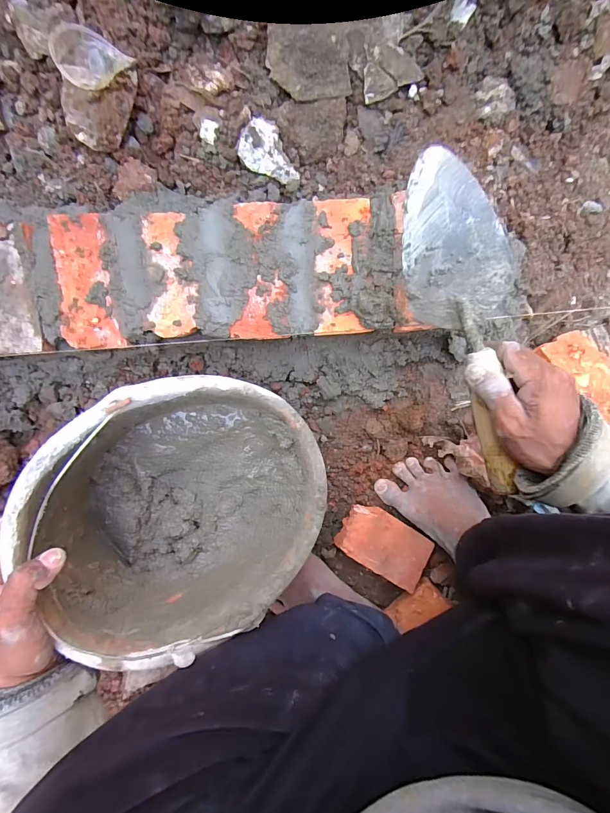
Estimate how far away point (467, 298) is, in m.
0.314
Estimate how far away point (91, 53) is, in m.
0.400
